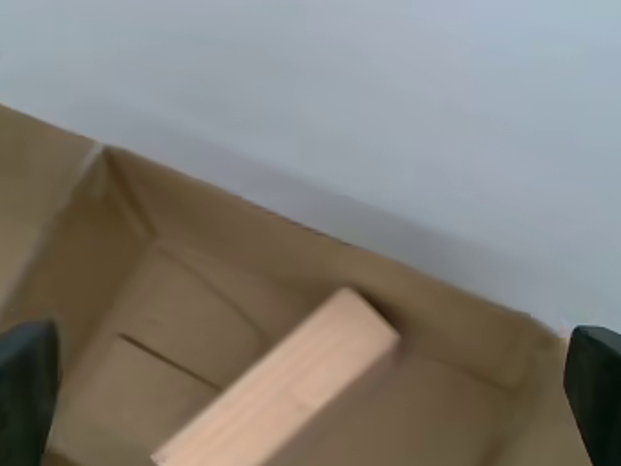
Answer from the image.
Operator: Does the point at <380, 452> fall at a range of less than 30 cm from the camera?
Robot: no
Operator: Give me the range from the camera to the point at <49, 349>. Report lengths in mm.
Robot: ~102 mm
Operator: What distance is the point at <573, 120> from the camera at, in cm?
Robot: ~45.6 cm
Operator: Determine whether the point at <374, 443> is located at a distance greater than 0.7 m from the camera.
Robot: no
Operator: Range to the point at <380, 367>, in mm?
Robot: ~357 mm
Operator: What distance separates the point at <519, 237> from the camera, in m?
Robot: ~0.425 m
